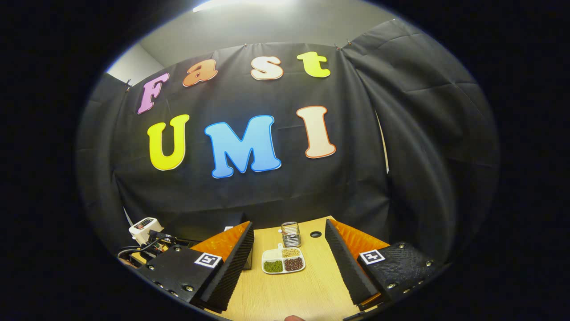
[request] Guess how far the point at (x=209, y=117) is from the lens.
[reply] 61.6 cm
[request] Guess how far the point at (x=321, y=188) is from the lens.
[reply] 72.4 cm
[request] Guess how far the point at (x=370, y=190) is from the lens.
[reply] 70.0 cm
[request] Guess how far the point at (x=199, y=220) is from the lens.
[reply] 63.5 cm
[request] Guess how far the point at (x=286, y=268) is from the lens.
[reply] 37.0 cm
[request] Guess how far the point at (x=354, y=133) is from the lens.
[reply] 70.2 cm
